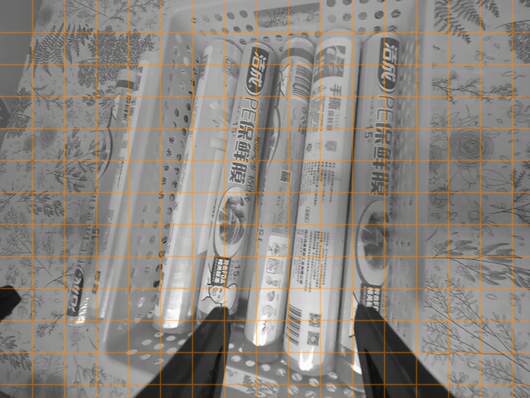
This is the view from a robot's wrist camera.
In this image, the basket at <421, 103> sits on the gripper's right.
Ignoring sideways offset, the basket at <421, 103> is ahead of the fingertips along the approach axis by 114 millimetres.
